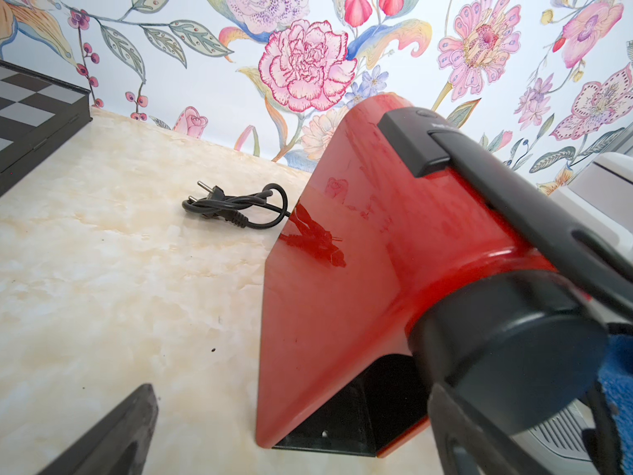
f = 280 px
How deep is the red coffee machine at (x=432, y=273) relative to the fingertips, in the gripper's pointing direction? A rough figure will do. Approximately 0.02 metres.
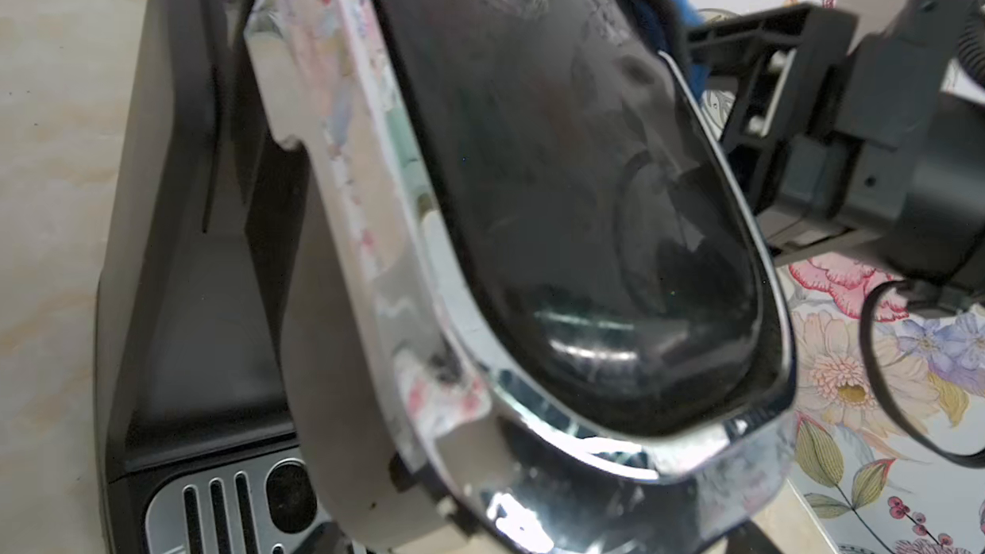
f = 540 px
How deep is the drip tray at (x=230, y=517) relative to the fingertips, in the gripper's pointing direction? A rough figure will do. Approximately 0.08 metres.
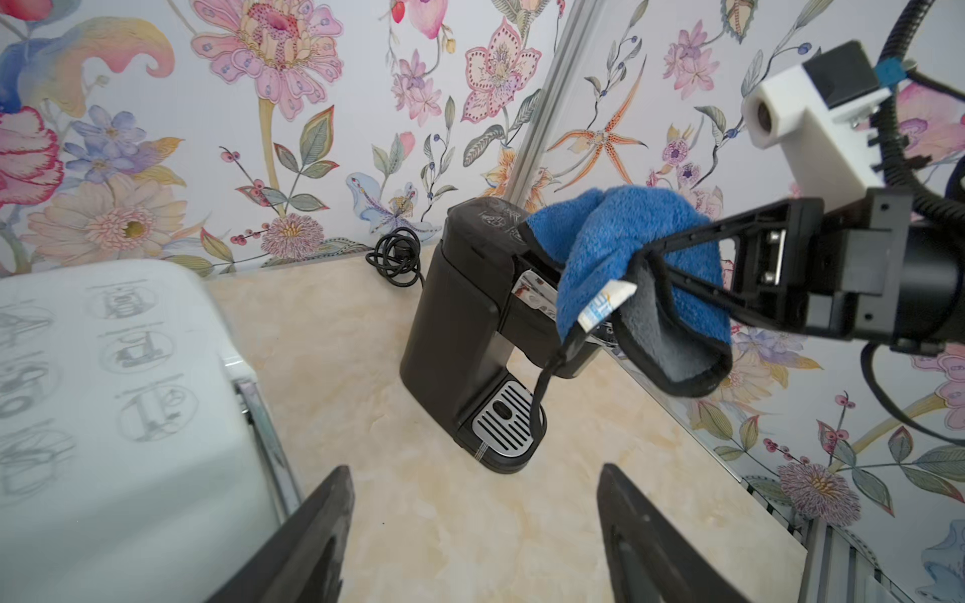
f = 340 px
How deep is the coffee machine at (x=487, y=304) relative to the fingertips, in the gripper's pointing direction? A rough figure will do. Approximately 0.21 metres.
